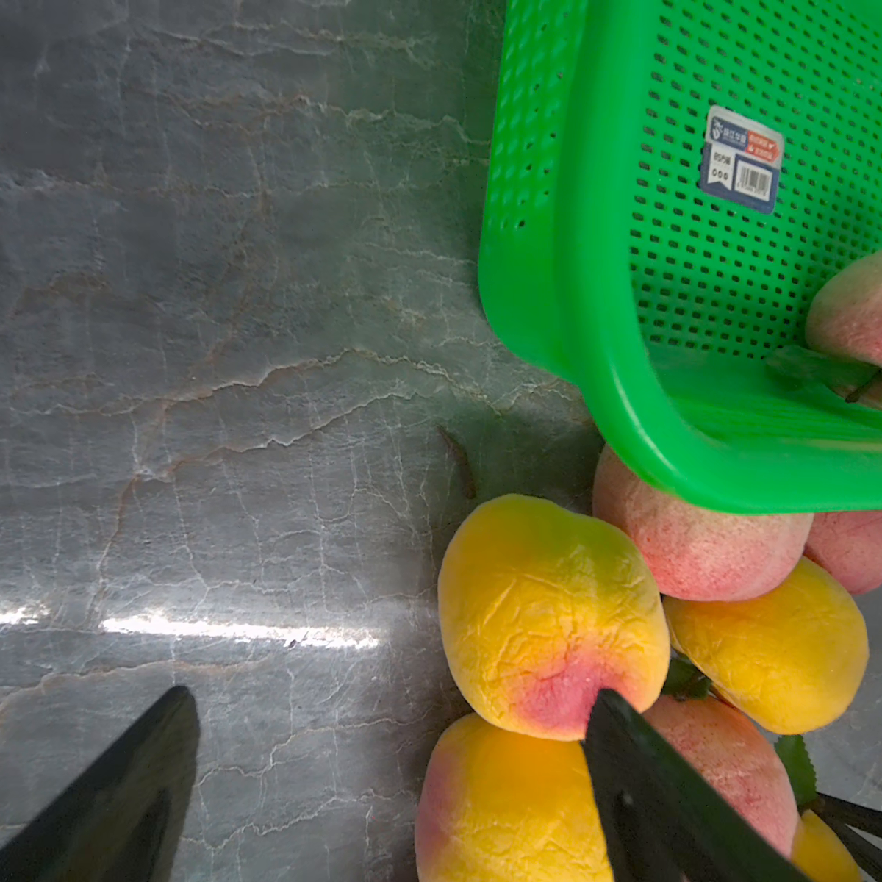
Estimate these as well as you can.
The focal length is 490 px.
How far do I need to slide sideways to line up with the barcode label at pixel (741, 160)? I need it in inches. right: 6.7 inches
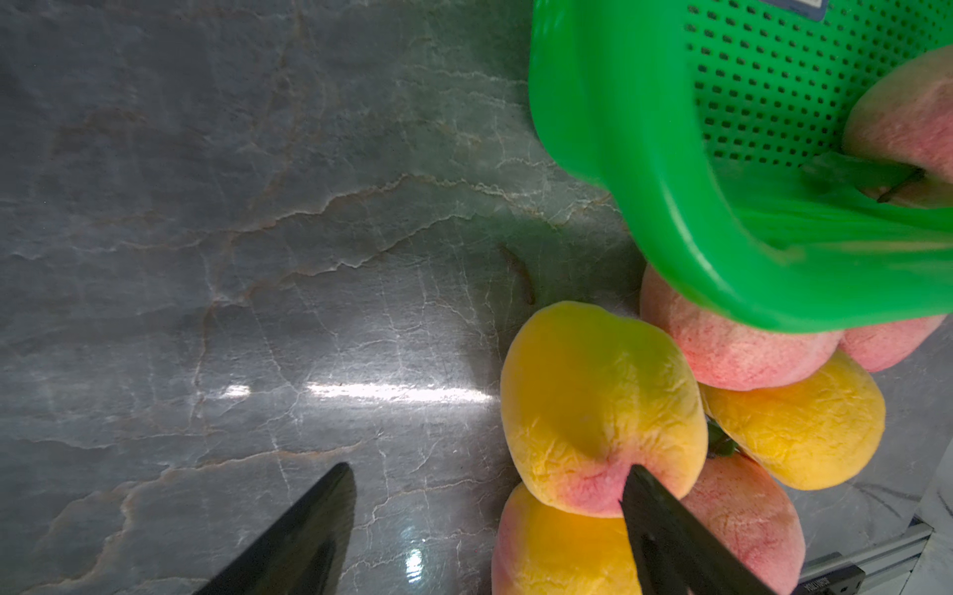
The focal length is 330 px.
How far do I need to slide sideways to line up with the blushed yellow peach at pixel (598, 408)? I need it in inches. right: 1.5 inches
